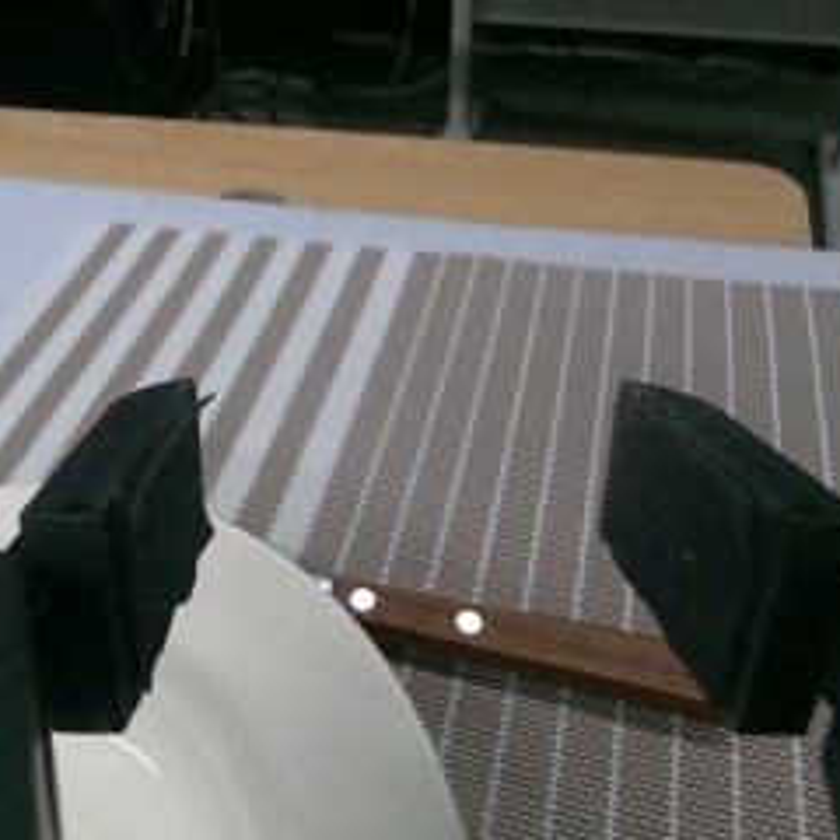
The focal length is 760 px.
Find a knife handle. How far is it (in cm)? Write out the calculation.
Location: (600, 659)
Edges: (521, 672), (536, 614)
Apparent span = √((536 - 521)² + (672 - 614)²) = 60 px
Real span ≈ 1.4 cm
Distance = focal length · real span / apparent span = 760 · 1.4 / 60 = 17.7 cm
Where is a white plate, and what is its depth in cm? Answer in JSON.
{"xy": [271, 747], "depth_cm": 15.2}
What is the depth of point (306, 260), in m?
0.30
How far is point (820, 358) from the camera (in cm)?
24.9
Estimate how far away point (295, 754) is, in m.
0.15
